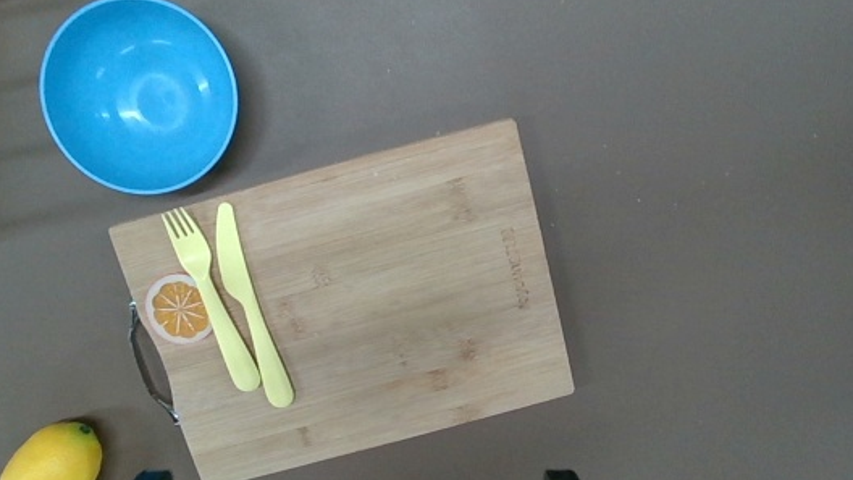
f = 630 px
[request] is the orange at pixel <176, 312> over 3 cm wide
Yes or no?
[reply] yes
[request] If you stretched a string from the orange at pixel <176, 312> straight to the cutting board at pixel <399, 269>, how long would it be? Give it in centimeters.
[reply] approx. 18.1 cm
